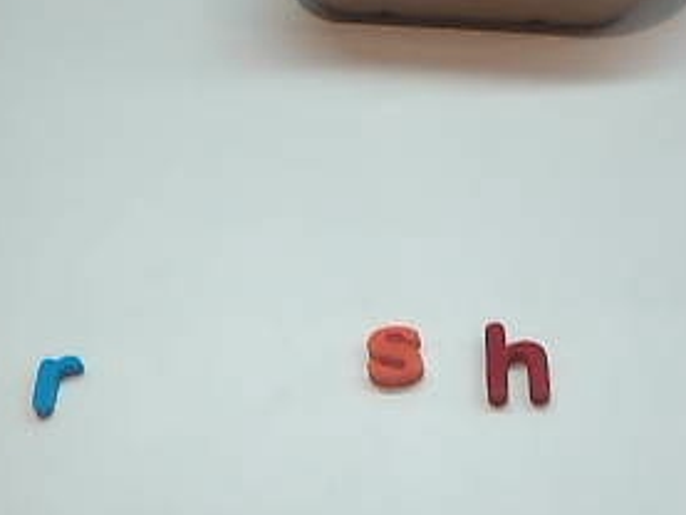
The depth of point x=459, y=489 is 36 centimeters.
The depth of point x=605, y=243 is 42 centimeters.
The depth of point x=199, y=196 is 48 centimeters.
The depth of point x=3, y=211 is 49 centimeters.
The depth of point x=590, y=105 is 48 centimeters.
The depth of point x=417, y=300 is 42 centimeters.
